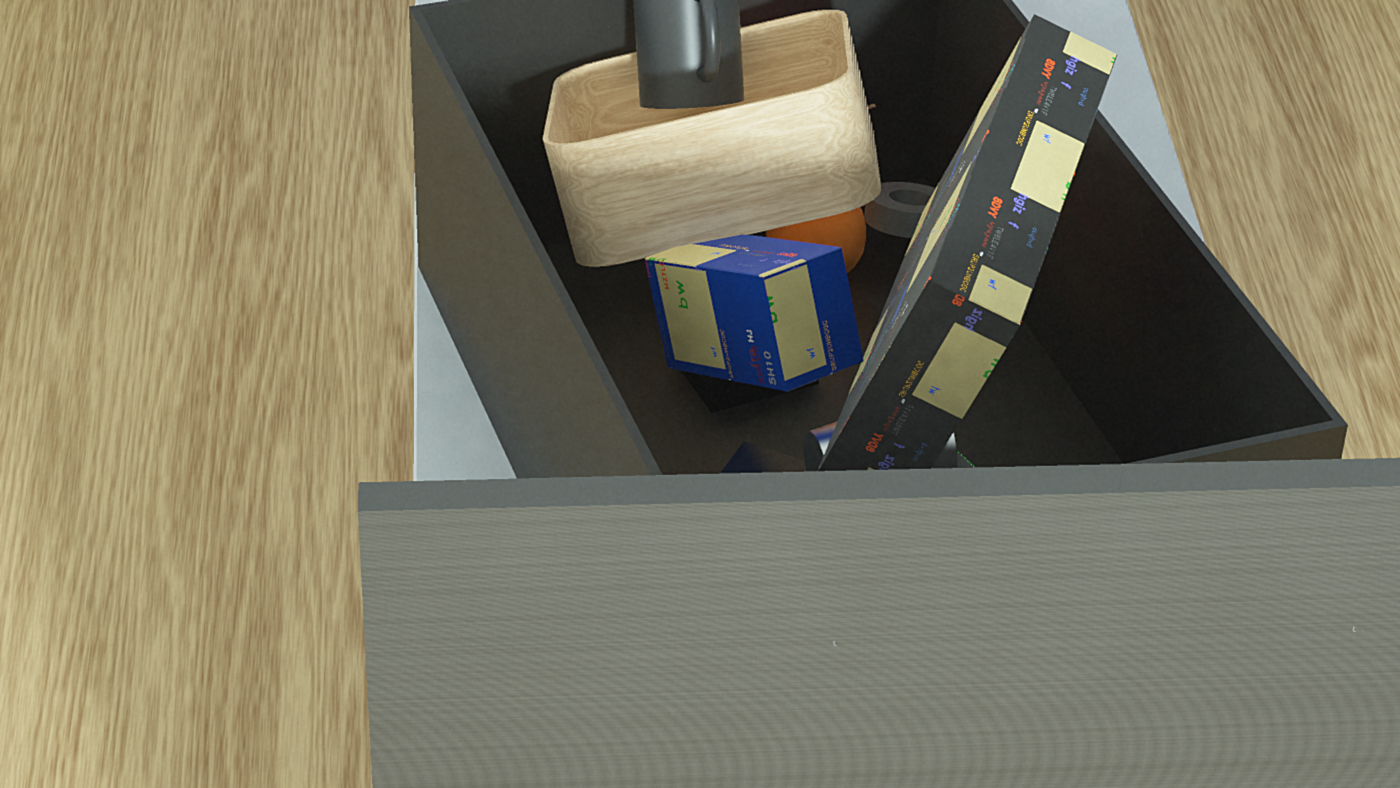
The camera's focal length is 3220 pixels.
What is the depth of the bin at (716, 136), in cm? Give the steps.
Real span ~ 20.7 cm
Opposite edges: (553, 175), (866, 102)
Span in pixels = sqrt((866 - 553)**2 + (175 - 102)**2) = 321 px
Distance = focal length * real span / span in pixels = 3220 * 20.7 / 321 = 207.6 cm
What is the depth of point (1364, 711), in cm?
154.6
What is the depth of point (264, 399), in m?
3.306
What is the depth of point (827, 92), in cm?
205.2
